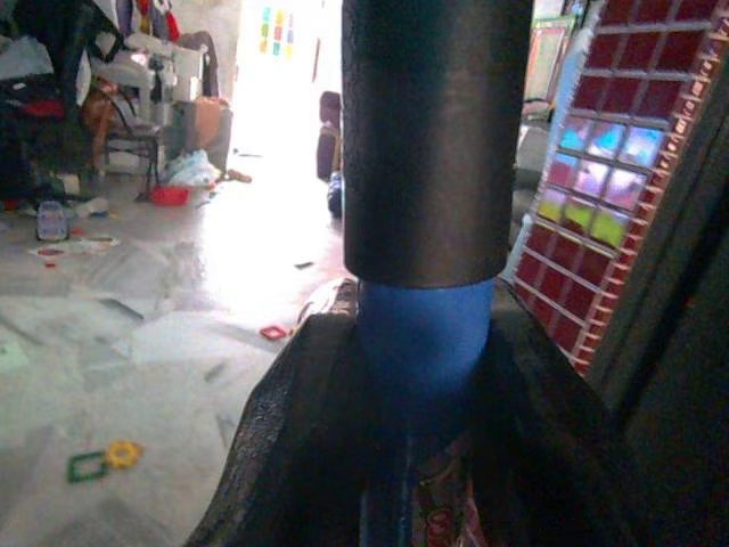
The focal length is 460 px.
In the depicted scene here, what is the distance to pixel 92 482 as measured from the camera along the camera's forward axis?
0.947 metres

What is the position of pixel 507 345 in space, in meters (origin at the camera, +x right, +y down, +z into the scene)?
(0.021, 0.011, 0.068)

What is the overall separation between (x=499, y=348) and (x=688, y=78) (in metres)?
0.551

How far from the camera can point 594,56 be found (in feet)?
1.940

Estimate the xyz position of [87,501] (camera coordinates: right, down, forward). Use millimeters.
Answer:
(-539, 455, 909)

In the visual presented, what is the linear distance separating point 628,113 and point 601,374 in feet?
1.037

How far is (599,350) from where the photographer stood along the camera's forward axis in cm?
56.9

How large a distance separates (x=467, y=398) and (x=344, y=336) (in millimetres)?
21

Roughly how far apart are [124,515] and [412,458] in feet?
3.443

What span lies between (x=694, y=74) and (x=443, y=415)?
0.555 meters

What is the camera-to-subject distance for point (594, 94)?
1.909 ft

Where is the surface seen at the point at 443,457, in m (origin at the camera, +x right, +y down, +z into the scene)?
(0.013, 0.030, 0.075)

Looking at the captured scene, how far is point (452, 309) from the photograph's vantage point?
62mm

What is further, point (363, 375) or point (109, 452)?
point (109, 452)

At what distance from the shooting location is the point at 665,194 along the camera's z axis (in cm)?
49.5

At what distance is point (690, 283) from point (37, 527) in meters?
1.123

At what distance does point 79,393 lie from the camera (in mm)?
1153

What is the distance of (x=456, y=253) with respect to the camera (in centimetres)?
6.1

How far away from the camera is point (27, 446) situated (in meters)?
0.995

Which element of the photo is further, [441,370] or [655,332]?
[655,332]

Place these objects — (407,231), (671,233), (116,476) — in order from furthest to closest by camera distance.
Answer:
(116,476) → (671,233) → (407,231)

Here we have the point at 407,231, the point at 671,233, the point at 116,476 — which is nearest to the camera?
the point at 407,231

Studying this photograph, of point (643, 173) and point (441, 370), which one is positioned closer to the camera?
point (441, 370)
